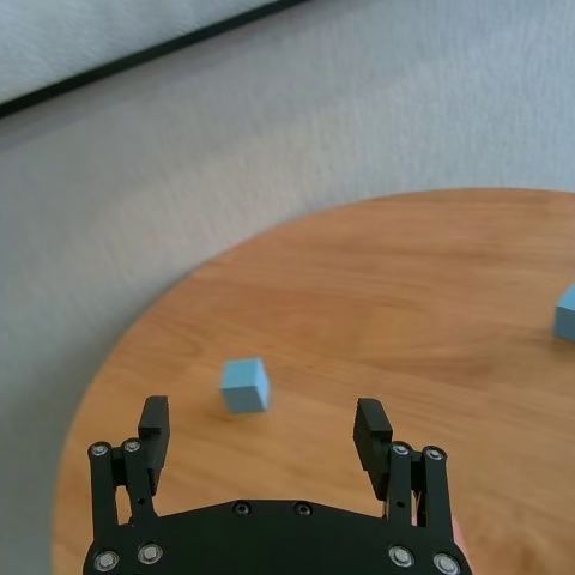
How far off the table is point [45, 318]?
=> 2.9cm
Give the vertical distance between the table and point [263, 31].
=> 22.2cm
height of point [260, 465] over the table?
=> 0.0cm
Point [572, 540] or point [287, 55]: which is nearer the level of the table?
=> Point [572, 540]
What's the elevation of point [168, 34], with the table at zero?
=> 25.3cm
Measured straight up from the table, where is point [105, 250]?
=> 7.2cm
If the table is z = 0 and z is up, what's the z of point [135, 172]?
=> 13.9cm
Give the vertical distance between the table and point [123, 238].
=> 7.6cm
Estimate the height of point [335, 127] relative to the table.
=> 8.7cm
